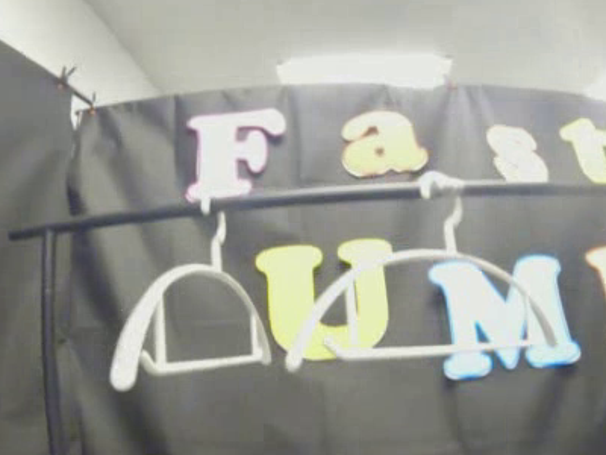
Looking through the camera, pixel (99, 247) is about 1396 mm away.
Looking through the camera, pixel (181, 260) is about 1405 mm away.
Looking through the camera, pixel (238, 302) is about 1342 mm away.
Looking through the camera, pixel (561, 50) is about 2737 mm away.
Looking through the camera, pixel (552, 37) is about 2635 mm away.
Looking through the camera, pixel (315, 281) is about 1365 mm away.
